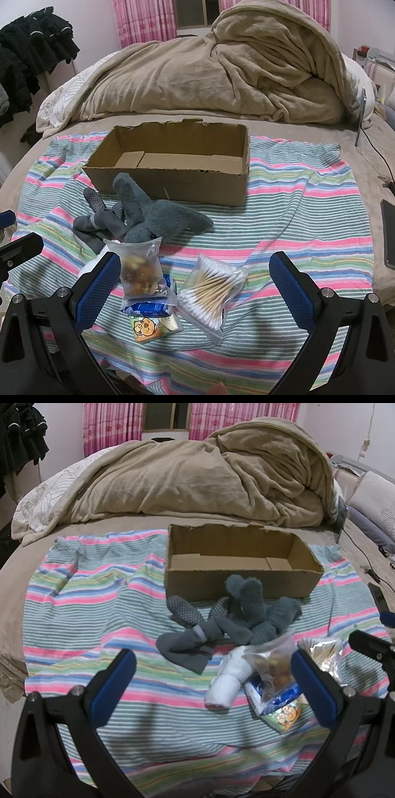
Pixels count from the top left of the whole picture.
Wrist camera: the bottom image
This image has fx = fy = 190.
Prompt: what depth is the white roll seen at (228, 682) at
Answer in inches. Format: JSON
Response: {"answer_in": 7.9}

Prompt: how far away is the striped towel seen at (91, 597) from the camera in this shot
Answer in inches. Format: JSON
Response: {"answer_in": 11.4}

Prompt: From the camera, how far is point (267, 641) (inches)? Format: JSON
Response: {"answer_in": 8.9}

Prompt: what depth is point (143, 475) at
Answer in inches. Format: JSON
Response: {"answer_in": 17.8}

